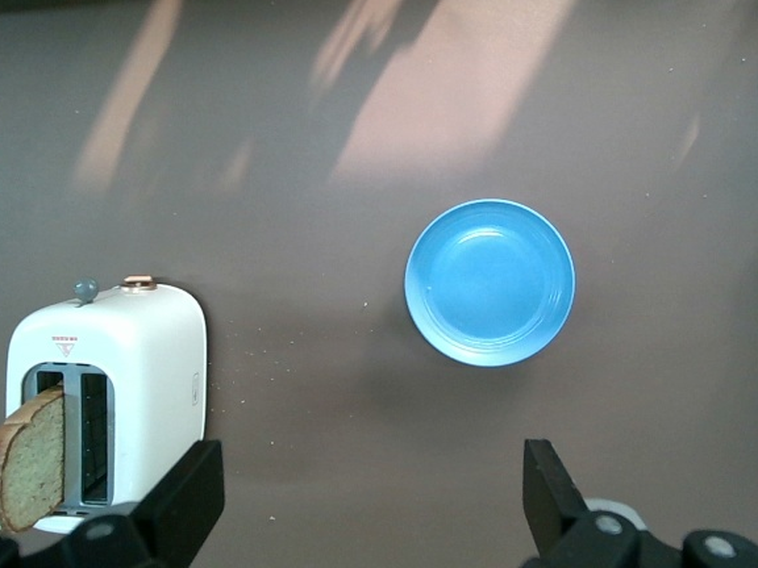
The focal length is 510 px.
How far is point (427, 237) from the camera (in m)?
0.601
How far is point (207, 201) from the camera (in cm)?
62.2
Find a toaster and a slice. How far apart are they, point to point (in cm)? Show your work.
Toaster: at (126, 371), depth ≈ 47.3 cm
Slice: at (28, 455), depth ≈ 43.9 cm
Offset in the image plane ≈ 9.4 cm
Depth offset = 47.3 - 43.9 = 3.4 cm
Total distance = √(offset in the image plane² + depth offset²) = √(9.4² + 3.4²) = 10.0 cm
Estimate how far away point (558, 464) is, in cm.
13.2
